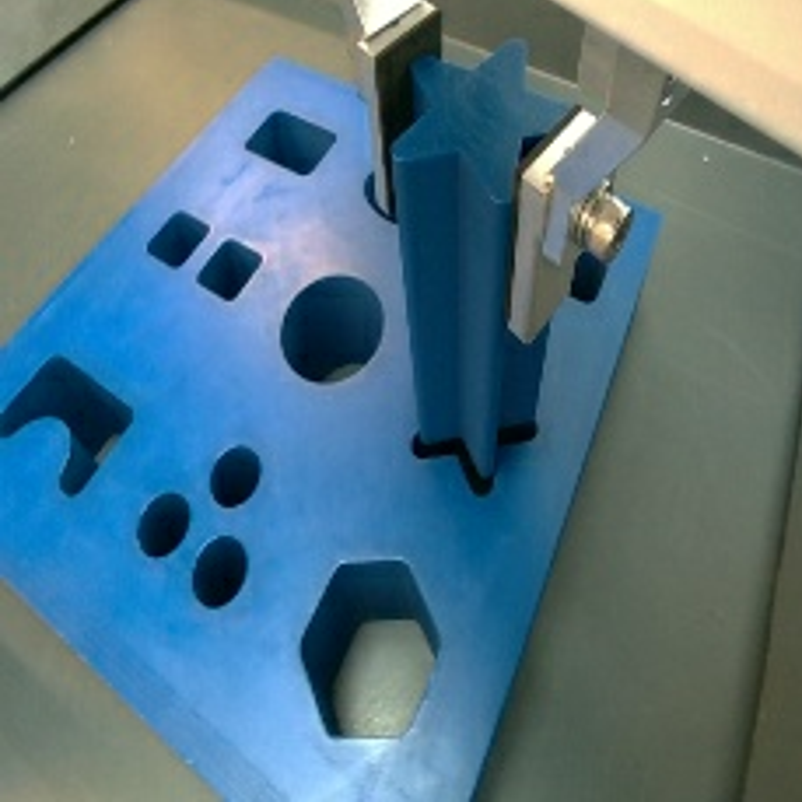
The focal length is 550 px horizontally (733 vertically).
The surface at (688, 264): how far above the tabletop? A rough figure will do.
Roughly 0 mm
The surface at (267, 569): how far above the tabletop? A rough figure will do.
Roughly 50 mm
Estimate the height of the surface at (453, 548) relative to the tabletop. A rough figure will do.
Roughly 49 mm
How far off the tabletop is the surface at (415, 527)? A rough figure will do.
Roughly 50 mm
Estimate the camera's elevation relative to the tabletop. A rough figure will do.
Roughly 227 mm
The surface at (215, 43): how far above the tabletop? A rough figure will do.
Roughly 0 mm
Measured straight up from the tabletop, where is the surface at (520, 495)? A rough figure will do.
Roughly 49 mm
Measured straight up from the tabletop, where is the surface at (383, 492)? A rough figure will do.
Roughly 50 mm
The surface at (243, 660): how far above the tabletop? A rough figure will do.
Roughly 50 mm
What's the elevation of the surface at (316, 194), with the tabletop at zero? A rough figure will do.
Roughly 50 mm
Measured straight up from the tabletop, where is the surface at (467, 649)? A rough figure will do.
Roughly 49 mm
